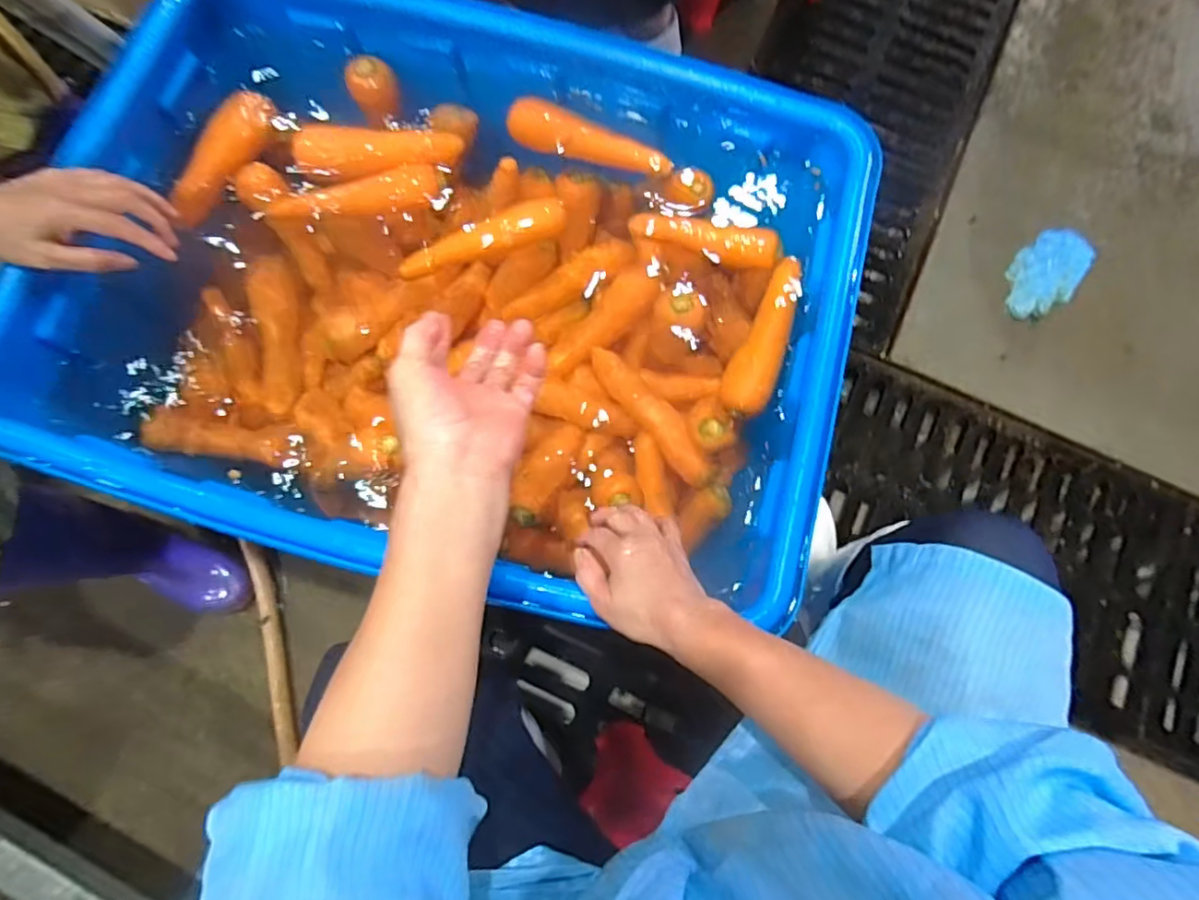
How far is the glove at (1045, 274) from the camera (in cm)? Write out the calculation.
Edges: (1074, 230), (1016, 319)
Actual size ≈ 17.1 cm
Size in pixels = √((1074 − 1016)² + (319 − 230)²) = 106 px
Focal length ≈ 600 px
Depth = focal length × actual size / size in pixels = 600 × 17.1 / 106 = 96.8 cm
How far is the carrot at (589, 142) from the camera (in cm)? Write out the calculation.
Edges: (507, 112), (669, 173)
Actual size ≈ 18.5 cm
Size in pixels = √((669 − 507)² + (173 − 112)²) = 173 px
Depth = focal length × actual size / size in pixels = 600 × 18.5 / 173 = 64.2 cm
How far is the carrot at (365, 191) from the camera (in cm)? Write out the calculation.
Edges: (265, 215), (444, 175)
Actual size ≈ 18.8 cm
Size in pixels = √((444 − 265)² + (215 − 175)²) = 183 px
Depth = focal length × actual size / size in pixels = 600 × 18.8 / 183 = 61.6 cm
